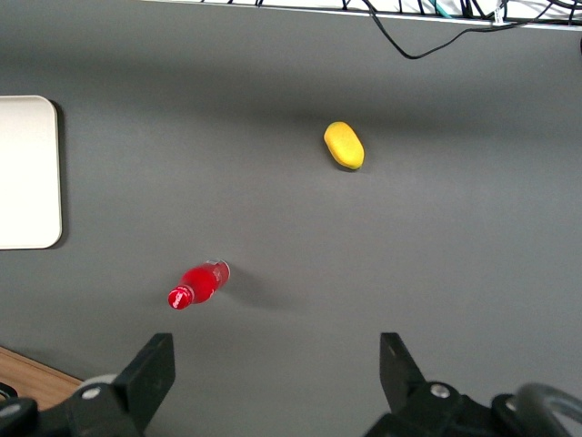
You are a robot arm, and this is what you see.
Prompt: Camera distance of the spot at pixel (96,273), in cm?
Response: 64.7 cm.

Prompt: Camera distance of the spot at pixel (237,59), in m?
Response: 0.614 m.

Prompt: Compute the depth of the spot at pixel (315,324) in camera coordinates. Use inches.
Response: 25.4 in.

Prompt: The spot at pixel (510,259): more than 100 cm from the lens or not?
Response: No.

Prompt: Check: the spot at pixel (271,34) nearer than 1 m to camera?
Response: Yes.

